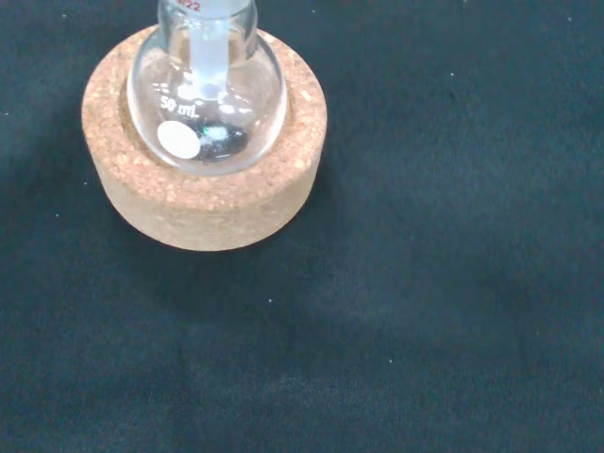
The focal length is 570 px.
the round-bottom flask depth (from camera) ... 0.17 m
